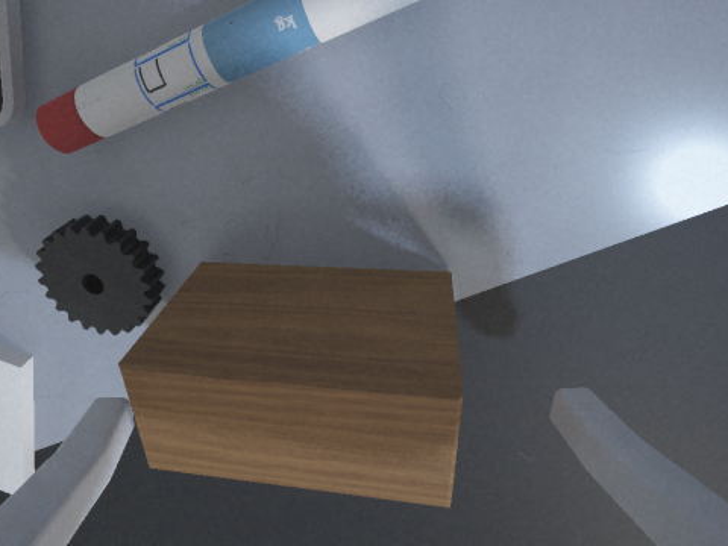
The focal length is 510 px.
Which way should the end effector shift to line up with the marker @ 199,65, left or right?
Left.
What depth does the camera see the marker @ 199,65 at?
Around 11.7 centimeters.
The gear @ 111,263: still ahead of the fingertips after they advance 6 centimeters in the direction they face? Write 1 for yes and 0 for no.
0
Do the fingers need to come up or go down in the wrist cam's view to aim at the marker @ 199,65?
Up.
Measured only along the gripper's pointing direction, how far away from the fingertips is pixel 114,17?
Around 4.2 centimeters.
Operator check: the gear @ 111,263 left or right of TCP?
Left.
